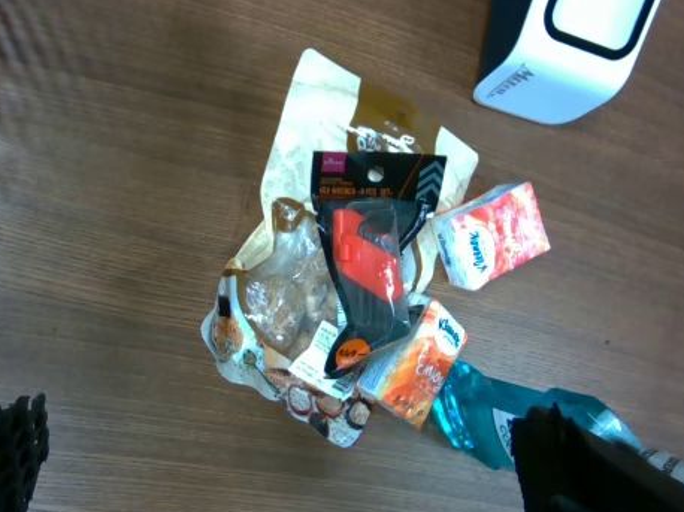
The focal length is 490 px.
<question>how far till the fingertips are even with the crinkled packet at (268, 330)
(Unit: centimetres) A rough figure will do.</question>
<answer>Roughly 17 cm</answer>
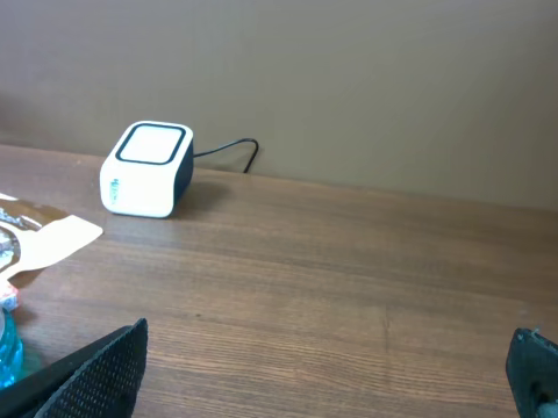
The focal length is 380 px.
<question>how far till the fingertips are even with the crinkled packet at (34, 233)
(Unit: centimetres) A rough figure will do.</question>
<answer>Roughly 27 cm</answer>
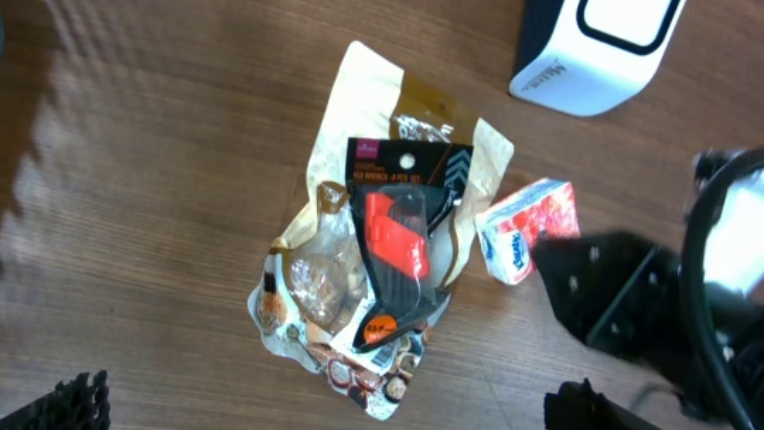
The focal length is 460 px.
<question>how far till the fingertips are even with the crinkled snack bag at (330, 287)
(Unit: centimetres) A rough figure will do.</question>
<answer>Roughly 18 cm</answer>
